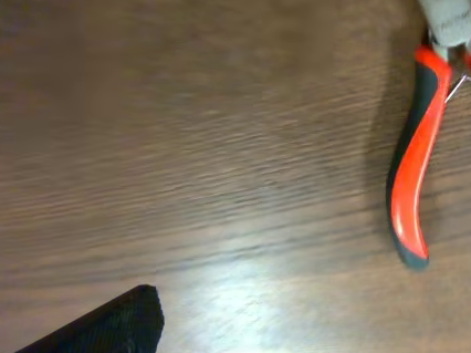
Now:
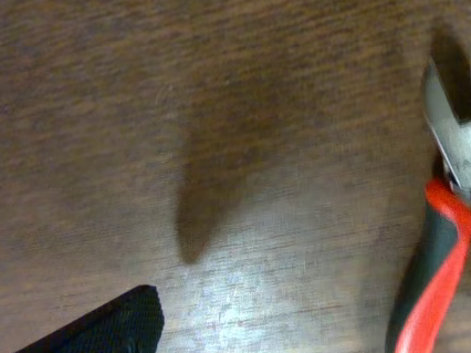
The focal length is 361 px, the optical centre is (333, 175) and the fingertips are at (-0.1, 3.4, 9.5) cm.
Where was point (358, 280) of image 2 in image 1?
[364, 142]
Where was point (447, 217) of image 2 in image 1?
[430, 69]
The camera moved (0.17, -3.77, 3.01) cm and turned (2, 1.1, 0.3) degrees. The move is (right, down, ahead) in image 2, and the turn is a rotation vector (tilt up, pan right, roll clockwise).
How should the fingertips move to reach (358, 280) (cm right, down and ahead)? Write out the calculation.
In image 1: (364, 142)
Lens distortion: small
Without the rotation = (364, 142) rotated by (-2, -1.1, -0.3) degrees = (357, 155)
Shift in y = 155 - 280 = -125 px
Pixels from centre = 155 - 175 = -20 px
Depth = (focal length * move down - pixels from centre * move ahead) / shift = (361 * (-3.77) - (-20) * 3.01) / (-125) = (-1360.97 - (-60.2)) / (-125) = -1300.77 / (-125) = 10.4 cm
Right of the camera = (x - centre x) * depth / focal length = (358 - 333) * 10.4 / 361 = 0.7 cm
Down from the camera = (y - centre y) * depth / focal length = (280 - 175) * 10.4 / 361 = 3.0 cm
From the fingertips = (right, down, depth) - fingertips = (0.7, 3.0, 10.4) - (-0.1, 3.4, 9.5) = (0.8, -0.4, 0.9) cm
Between the fingers? maybe
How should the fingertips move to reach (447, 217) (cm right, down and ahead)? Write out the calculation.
In image 1: (430, 69)
Lens distortion: small
Without the rotation = (430, 69) rotated by (-2, -1.1, -0.3) degrees = (421, 83)
Shift in y = 83 - 217 = -134 px
Pixels from centre = 83 - 175 = -92 px
Depth = (focal length * move down - pixels from centre * move ahead) / shift = (361 * (-3.77) - (-92) * 3.01) / (-134) = (-1360.97 - (-276.92)) / (-134) = -1084.05 / (-134) = 8.1 cm
Right of the camera = (x - centre x) * depth / focal length = (447 - 333) * 8.1 / 361 = 2.6 cm
Down from the camera = (y - centre y) * depth / focal length = (217 - 175) * 8.1 / 361 = 0.9 cm
From the fingertips = (right, down, depth) - fingertips = (2.6, 0.9, 8.1) - (-0.1, 3.4, 9.5) = (2.7, -2.5, -1.4) cm
Between the fingers? no
